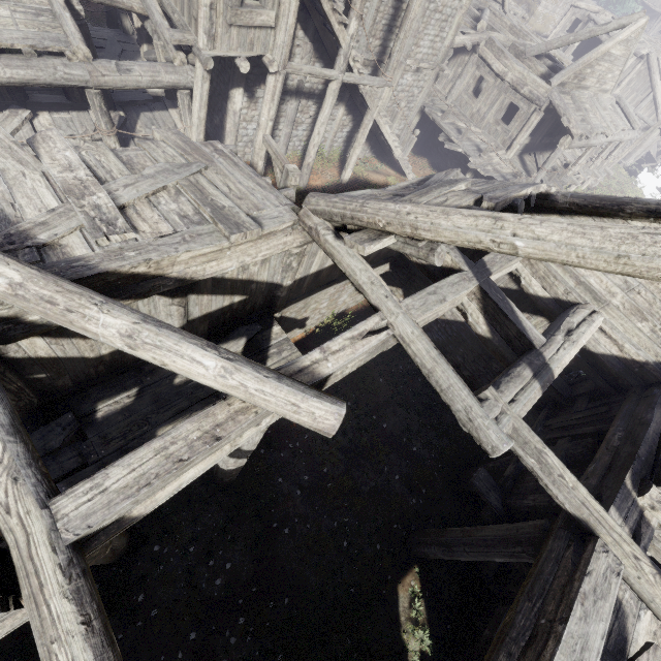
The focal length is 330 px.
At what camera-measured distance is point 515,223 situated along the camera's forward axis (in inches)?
136

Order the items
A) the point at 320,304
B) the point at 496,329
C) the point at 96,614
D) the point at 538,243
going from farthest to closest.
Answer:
the point at 320,304
the point at 496,329
the point at 538,243
the point at 96,614

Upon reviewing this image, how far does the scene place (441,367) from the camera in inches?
189

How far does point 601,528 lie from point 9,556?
644cm

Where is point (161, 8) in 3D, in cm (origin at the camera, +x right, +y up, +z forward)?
(-505, 963, 989)

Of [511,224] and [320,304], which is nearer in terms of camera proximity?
[511,224]

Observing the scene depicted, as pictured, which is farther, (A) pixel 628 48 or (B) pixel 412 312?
(A) pixel 628 48

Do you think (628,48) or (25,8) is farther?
(628,48)

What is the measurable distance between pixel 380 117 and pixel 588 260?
13.7m

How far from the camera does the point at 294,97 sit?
13.4 metres

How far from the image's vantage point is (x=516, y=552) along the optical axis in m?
5.38

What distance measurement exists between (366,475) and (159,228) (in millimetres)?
7954

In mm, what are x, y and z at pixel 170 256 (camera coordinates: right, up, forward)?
(-2135, 988, 4422)

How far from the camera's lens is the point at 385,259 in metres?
10.3

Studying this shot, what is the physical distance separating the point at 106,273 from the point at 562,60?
96.4ft

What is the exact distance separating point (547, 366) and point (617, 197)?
3675 millimetres

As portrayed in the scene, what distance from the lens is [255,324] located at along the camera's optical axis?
7.39m

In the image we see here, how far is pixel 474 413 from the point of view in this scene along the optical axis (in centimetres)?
460

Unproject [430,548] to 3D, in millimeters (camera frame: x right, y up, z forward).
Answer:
(2289, -5016, 7590)

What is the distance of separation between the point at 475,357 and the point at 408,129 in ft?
48.1

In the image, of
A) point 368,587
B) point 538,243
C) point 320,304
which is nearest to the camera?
point 538,243

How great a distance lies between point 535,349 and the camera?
5.80 m

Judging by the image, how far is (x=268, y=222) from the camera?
524 cm
